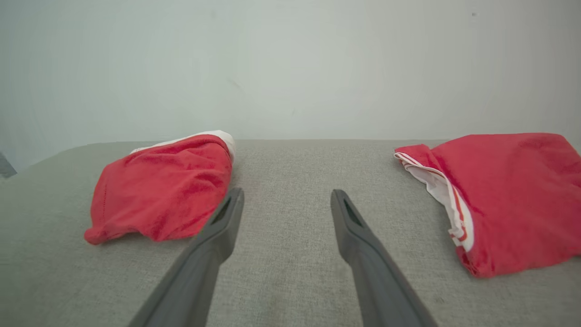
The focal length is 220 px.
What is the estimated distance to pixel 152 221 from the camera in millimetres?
199

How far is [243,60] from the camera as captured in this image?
566 millimetres

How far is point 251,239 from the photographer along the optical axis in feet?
0.706

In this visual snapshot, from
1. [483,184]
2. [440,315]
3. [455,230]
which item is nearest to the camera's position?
[440,315]

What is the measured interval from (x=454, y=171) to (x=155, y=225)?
0.302m

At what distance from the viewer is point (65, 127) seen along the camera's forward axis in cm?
81.7

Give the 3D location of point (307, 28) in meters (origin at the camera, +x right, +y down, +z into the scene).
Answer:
(0.043, -0.349, 0.501)

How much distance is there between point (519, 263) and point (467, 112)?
0.499 m

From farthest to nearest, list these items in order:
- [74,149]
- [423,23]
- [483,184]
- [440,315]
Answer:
1. [74,149]
2. [423,23]
3. [483,184]
4. [440,315]

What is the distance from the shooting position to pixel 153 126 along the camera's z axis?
0.729 meters

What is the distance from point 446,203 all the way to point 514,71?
49.5 centimetres

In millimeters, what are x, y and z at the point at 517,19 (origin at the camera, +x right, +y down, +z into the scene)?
(463, -325, 410)

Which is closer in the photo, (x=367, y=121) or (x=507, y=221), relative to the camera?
(x=507, y=221)

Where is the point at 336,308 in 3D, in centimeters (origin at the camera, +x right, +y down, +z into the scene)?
(3.5, 9.3, 16.1)

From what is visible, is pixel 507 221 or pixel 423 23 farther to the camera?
pixel 423 23

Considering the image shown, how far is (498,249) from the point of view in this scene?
6.40 inches

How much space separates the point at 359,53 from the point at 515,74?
346 millimetres

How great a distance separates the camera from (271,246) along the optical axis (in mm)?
206

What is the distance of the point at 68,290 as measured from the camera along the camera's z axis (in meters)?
0.193

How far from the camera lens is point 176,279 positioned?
6.4cm

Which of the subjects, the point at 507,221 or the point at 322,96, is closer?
the point at 507,221

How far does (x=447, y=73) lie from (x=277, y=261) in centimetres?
56.8

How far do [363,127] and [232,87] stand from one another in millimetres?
373
